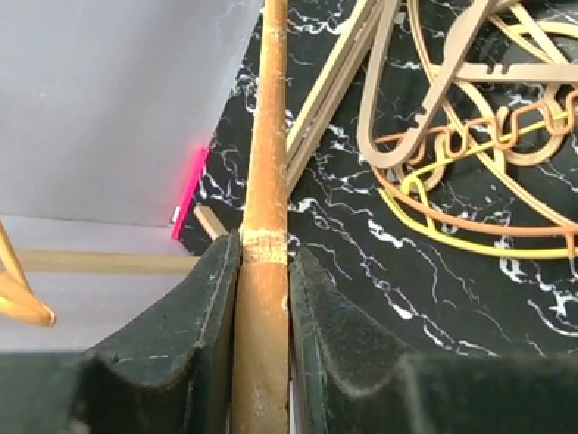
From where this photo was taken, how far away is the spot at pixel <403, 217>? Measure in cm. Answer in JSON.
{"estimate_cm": 58.2}
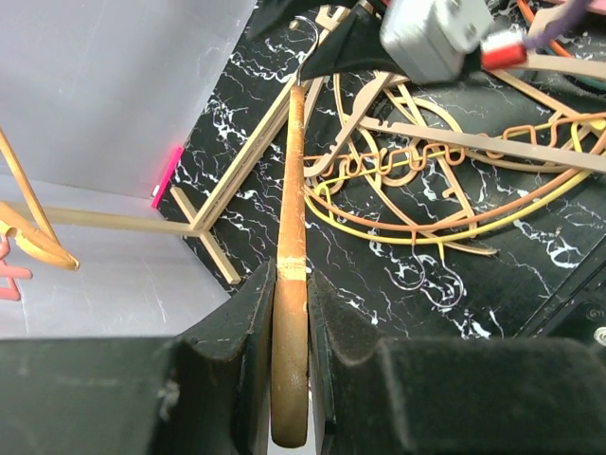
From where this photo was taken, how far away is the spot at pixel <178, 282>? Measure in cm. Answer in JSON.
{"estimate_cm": 68.9}
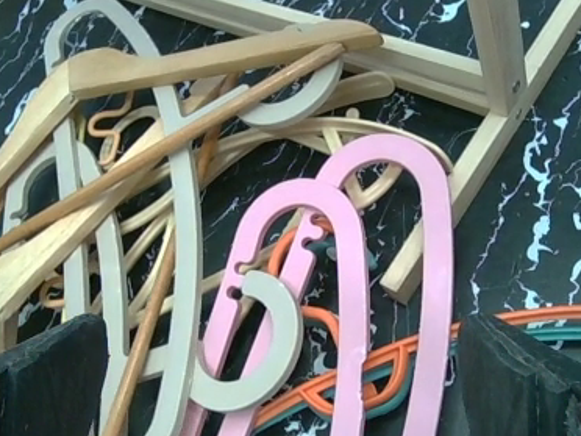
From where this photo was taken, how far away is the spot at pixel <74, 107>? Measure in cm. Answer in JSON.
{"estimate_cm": 48.9}
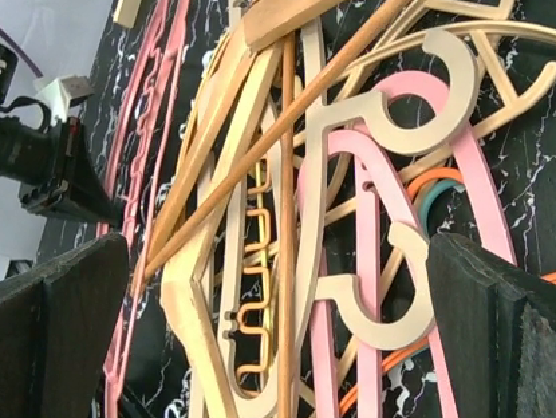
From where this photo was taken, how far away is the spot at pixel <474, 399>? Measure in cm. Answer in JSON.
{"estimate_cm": 11.3}
